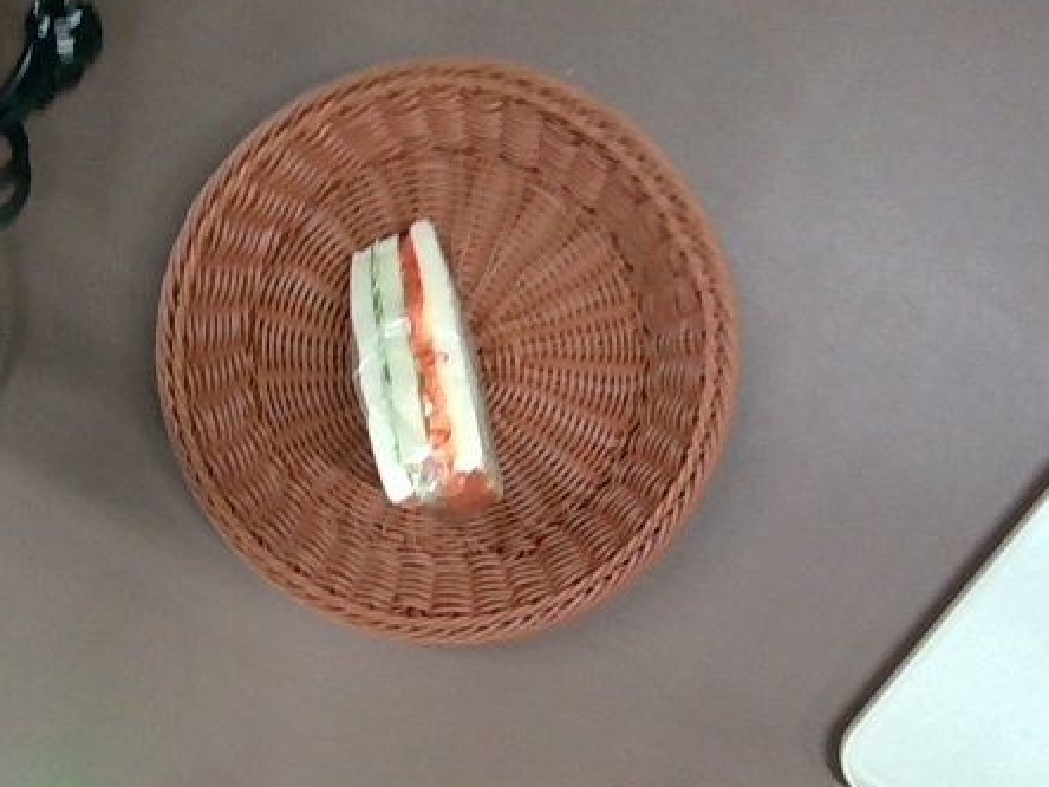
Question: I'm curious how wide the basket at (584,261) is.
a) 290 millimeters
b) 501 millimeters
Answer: a

